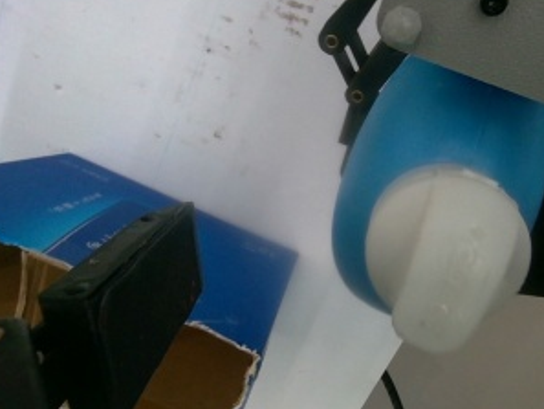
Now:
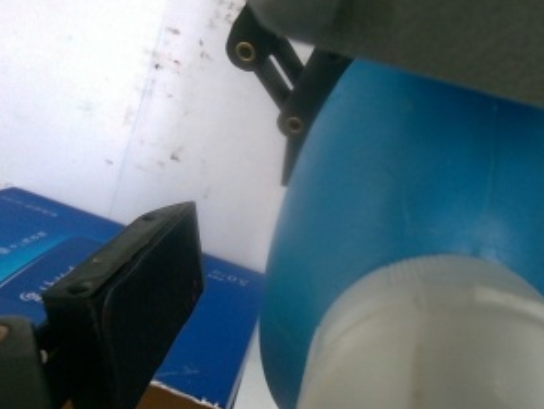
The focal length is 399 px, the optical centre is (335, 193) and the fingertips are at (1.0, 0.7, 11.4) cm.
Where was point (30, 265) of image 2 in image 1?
[92, 219]
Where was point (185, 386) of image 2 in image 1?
[228, 333]
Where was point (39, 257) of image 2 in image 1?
[98, 214]
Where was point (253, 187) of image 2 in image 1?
[287, 167]
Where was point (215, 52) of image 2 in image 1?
[263, 40]
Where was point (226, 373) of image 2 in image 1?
[259, 326]
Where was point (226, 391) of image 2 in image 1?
[262, 341]
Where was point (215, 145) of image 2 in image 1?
[255, 126]
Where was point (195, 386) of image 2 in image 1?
[236, 334]
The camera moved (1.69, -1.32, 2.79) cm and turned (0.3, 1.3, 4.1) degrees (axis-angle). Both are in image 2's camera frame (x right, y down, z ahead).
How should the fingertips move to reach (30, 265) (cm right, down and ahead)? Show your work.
Same point in image 1: (92, 219)
Lens distortion: small
Without the rotation = (92, 219) rotated by (-0.3, -1.3, -4.1) degrees = (82, 239)
Parallax in x = 82 - 30 = 52 px
Pixels from centre = 82 - 335 = -253 px
Depth = (focal length * move right - pixels from centre * move ahead) / parallax = (399 * 1.69 - (-253) * 2.79) / 52 = (674.31 - (-705.87)) / 52 = 1380.18 / 52 = 26.5 cm
Right of the camera: about -20.5 cm
Down from the camera: about 4.8 cm
From the fingertips = (right, down, depth) - fingertips = (-20.5, 4.8, 26.5) - (1.0, 0.7, 11.4) = (-21.5, 4.1, 15.1) cm
Between the fingers? no
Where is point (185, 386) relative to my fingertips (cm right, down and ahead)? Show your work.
Same point in image 1: (228, 333)
Lens distortion: small
Without the rotation = (228, 333) rotated by (-0.3, -1.3, -4.1) degrees = (229, 344)
Parallax in x = 229 - 185 = 44 px
Pixels from centre = 229 - 335 = -106 px
Depth = (focal length * move right - pixels from centre * move ahead) / parallax = (399 * 1.69 - (-106) * 2.79) / 44 = (674.31 - (-295.74)) / 44 = 970.05 / 44 = 22.0 cm
Right of the camera = (x - centre x) * depth / focal length = (185 - 335) * 22.0 / 399 = -8.3 cm
Down from the camera = (y - centre y) * depth / focal length = (386 - 193) * 22.0 / 399 = 10.6 cm
From the fingertips = (right, down, depth) - fingertips = (-8.3, 10.6, 22.0) - (1.0, 0.7, 11.4) = (-9.3, 9.9, 10.6) cm
Between the fingers? no
